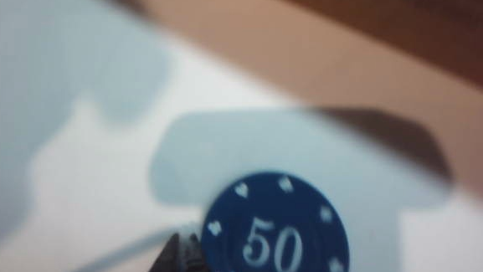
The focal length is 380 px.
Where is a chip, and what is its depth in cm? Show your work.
Position in the image: (274, 234)
Endpoints: (202, 230), (344, 230)
Apparent size = 344 - 202 = 142 px
Physical size ≈ 3.7 cm
Depth = focal length * physical size / apparent size = 380 * 3.7 / 142 = 9.9 cm
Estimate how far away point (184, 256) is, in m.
0.10
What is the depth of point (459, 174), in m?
0.10
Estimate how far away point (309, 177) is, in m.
0.10
